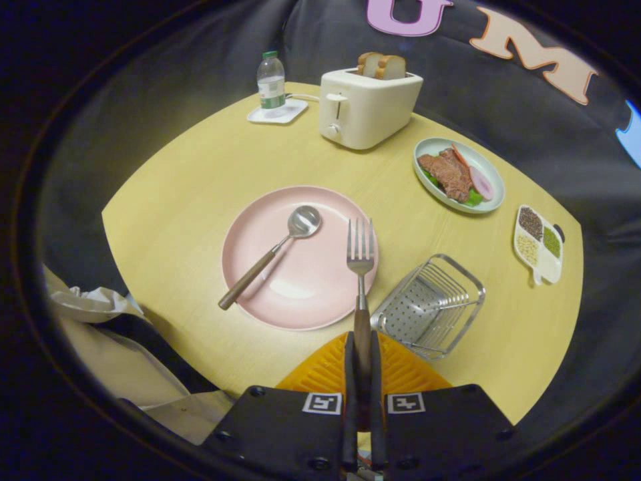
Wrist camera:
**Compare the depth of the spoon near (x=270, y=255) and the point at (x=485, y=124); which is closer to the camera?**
The spoon near (x=270, y=255).

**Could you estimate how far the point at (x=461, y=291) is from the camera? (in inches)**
Approx. 10.4 in.

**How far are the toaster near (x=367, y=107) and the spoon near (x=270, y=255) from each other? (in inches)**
Approx. 11.7 in.

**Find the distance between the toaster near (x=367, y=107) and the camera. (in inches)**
Approx. 11.1 in.

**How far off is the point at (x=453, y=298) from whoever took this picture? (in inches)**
Approx. 10.1 in.

